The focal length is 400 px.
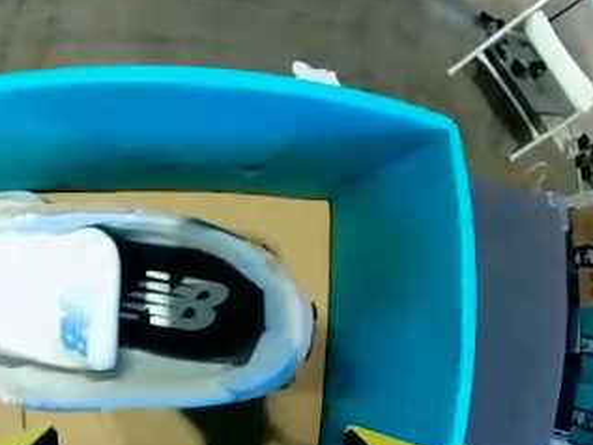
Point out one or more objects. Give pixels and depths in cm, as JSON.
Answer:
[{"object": "shoe", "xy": [66, 307], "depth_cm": 13.4}]

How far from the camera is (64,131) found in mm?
148

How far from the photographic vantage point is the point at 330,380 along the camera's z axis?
25.3 cm

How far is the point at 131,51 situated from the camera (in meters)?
1.056

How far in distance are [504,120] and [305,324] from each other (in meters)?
1.789

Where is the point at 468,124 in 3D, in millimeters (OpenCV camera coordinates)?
(705, -409, 1456)

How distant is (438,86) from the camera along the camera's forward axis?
4.712 feet

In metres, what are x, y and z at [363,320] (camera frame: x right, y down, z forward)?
(0.041, 0.056, 0.224)

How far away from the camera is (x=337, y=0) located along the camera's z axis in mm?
1365

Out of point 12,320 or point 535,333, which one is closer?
point 12,320

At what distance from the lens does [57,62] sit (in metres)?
0.976

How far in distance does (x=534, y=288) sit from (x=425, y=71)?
1.284 meters

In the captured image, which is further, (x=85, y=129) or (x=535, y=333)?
(x=535, y=333)

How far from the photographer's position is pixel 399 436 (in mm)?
171

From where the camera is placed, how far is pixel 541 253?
0.371 meters

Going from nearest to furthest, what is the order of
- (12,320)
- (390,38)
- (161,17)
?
(12,320), (161,17), (390,38)

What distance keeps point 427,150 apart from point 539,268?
0.286 m

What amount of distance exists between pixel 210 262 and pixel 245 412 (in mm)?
113
